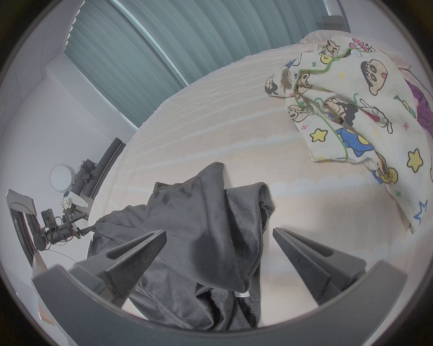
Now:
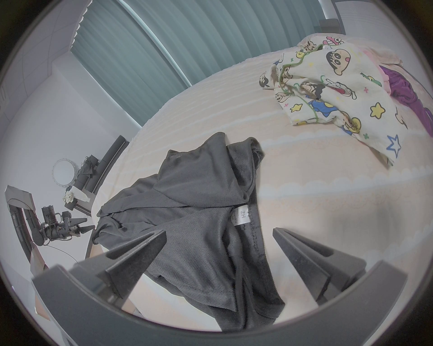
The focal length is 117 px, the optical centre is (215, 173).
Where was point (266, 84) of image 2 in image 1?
[275, 91]
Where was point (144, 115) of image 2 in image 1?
[139, 116]
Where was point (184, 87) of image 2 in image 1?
[180, 86]
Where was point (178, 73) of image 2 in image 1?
[174, 73]
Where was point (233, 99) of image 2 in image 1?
[232, 108]
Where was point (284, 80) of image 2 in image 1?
[300, 89]
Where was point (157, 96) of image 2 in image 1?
[153, 96]
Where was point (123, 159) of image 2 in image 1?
[117, 168]
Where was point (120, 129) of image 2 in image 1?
[115, 131]
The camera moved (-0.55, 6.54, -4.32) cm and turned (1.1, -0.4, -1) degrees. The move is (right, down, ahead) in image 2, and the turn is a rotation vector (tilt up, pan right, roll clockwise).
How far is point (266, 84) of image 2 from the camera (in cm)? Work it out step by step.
Same point in image 1: (275, 91)
Lens distortion: too large to triangulate
Depth by eye ≈ 23.8 cm
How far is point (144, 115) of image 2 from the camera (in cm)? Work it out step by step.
Same point in image 1: (139, 116)
Lens distortion: too large to triangulate
Depth by eye ≈ 190.3 cm
